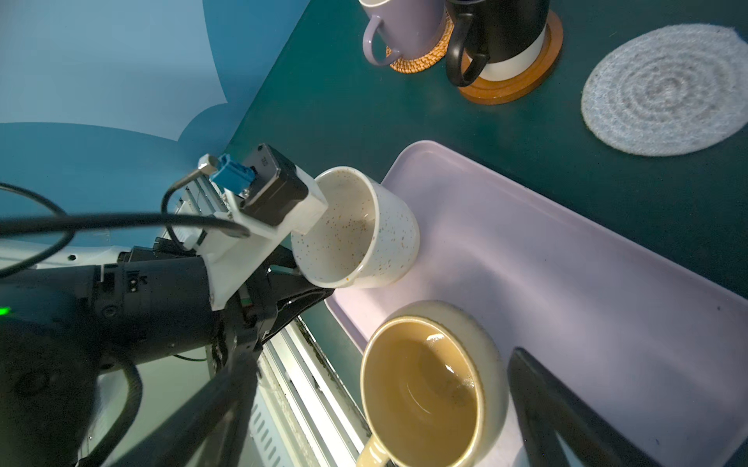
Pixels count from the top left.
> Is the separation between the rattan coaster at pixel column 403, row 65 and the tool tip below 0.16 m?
nope
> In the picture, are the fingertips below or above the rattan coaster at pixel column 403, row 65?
below
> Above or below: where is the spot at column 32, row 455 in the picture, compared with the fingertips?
below
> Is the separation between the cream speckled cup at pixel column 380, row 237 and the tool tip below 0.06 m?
nope
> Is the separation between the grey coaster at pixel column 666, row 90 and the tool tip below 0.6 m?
yep
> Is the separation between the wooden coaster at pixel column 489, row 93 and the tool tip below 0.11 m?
nope
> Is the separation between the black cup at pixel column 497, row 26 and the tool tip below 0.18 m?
nope
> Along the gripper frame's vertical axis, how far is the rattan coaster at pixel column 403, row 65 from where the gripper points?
0.098 m up
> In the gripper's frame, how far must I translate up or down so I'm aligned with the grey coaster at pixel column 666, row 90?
0.077 m up
